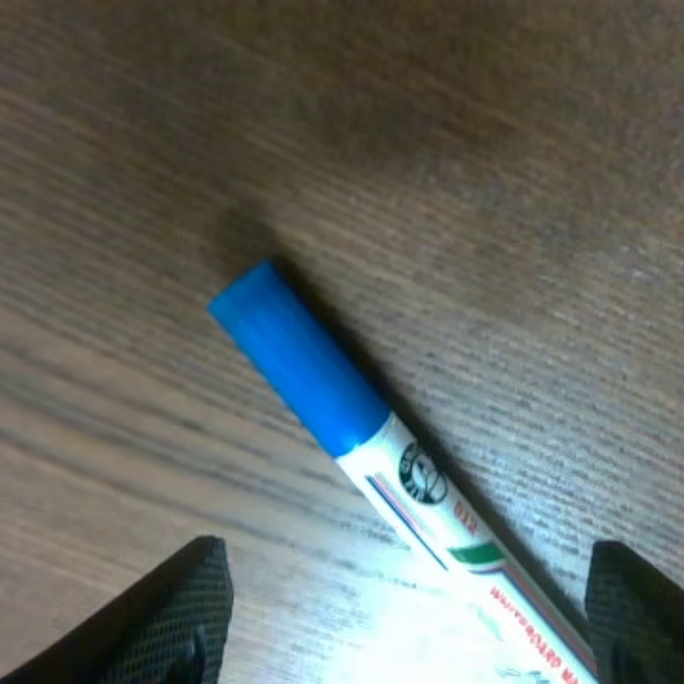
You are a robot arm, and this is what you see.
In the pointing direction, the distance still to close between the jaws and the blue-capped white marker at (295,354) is 3.0 cm.
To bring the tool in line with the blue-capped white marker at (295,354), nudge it left.
